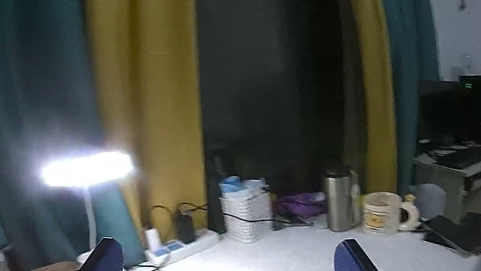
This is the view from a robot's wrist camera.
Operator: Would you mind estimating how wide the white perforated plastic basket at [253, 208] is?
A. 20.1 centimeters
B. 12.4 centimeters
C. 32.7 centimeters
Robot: B
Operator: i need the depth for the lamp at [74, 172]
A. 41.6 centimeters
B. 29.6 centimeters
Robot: A
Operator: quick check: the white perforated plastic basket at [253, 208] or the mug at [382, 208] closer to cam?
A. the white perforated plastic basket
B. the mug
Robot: B
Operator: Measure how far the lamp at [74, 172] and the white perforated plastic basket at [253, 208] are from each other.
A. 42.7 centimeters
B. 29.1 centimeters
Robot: A
